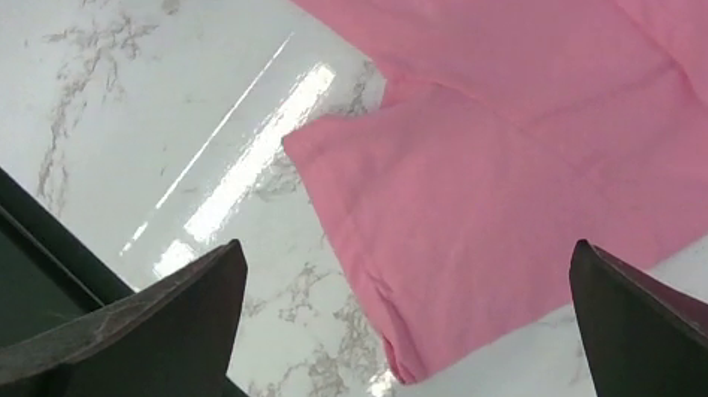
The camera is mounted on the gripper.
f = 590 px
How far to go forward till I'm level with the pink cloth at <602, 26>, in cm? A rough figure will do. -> roughly 23 centimeters
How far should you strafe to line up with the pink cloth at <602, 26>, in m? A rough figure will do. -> right 0.12 meters
